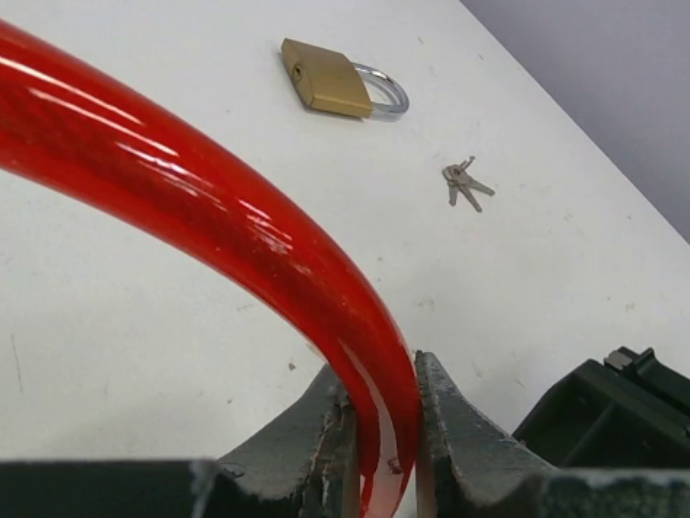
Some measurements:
Operator: Depth check: which is nearer the camera, the surface at <99, 445> or the surface at <586, 44>? Answer in JSON.
Robot: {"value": "surface at <99, 445>"}
Operator: In terms of distance to the camera, which is greater: the surface at <372, 322> or the surface at <371, 256>? Answer in JSON.
Robot: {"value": "surface at <371, 256>"}
Operator: The surface at <464, 269> or the surface at <574, 441>: which one is farther away from the camera? Answer in JSON.
Robot: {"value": "surface at <464, 269>"}
Operator: Is the surface at <164, 149> at less than 10 centimeters from the camera? Answer in JSON.
Robot: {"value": true}
Operator: What distance separates the surface at <164, 149> from the surface at <586, 44> in centimetres? Answer in JSON.
Robot: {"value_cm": 70.3}
